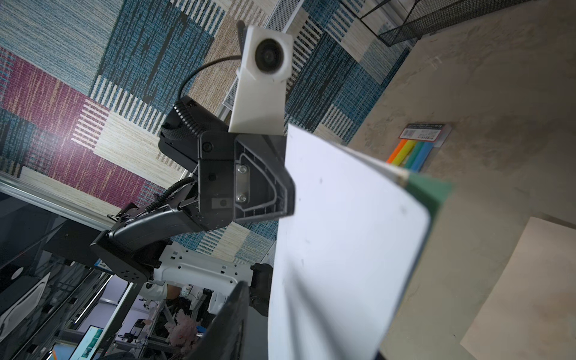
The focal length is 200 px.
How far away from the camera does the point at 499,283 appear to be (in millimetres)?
236

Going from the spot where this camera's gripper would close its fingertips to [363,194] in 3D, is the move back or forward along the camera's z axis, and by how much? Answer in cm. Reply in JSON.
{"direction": "back", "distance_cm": 4.3}

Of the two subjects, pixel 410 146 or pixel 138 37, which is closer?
pixel 410 146

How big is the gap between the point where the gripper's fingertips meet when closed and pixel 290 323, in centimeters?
2.1

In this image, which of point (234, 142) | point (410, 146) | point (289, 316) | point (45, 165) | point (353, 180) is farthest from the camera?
point (45, 165)

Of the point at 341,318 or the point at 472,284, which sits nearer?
the point at 341,318

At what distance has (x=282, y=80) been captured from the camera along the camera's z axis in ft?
0.527

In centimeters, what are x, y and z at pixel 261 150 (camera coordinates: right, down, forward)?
(-1.6, -1.7, 13.8)

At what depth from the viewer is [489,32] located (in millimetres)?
406

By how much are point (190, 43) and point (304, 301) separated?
68.7 centimetres

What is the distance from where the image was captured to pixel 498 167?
0.288 metres

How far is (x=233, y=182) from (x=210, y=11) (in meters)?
0.598

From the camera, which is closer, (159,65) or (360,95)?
(159,65)

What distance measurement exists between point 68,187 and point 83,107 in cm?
24.8

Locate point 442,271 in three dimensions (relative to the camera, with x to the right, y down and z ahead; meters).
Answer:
(0.224, 0.124, 0.287)

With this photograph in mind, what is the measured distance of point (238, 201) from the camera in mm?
156

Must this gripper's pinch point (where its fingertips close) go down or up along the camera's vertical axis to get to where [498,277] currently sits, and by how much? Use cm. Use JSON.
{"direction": "down", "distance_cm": 6.0}

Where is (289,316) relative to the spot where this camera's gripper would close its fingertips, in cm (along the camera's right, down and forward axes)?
(0.4, 1.6, 1.0)

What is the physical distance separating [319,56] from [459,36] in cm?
34.5

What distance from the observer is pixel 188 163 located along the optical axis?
0.245 m

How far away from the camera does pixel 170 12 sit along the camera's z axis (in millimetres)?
541

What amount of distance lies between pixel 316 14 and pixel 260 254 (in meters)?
0.808

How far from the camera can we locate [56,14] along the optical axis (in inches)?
19.81

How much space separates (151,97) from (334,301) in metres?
0.716

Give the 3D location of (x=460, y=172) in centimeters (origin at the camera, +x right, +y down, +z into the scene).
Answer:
(28.5, -0.8, 32.9)

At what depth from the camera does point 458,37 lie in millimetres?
471

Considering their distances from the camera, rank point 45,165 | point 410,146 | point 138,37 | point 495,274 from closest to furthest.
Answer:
point 495,274
point 410,146
point 138,37
point 45,165
